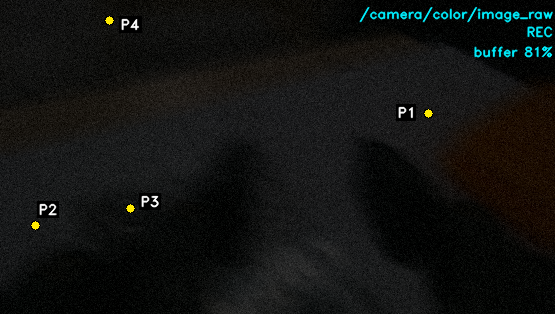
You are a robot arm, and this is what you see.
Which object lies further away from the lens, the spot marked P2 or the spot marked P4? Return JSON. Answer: {"value": "spot marked P4"}
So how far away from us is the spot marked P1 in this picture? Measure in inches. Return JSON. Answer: {"value_in": 14.7}
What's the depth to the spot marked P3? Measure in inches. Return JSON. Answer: {"value_in": 5.4}
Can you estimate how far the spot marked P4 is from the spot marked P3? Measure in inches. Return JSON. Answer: {"value_in": 57.7}
